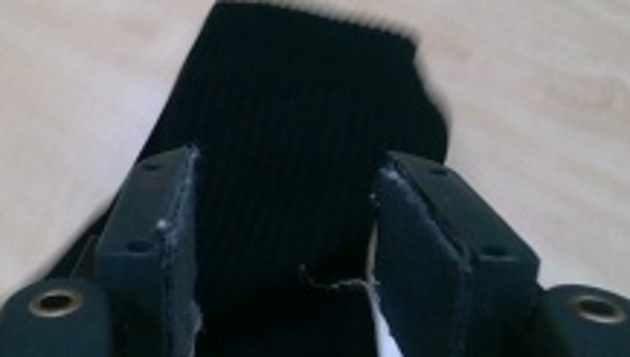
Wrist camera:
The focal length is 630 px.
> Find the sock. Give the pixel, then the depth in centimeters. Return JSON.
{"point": [306, 126], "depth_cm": 19.9}
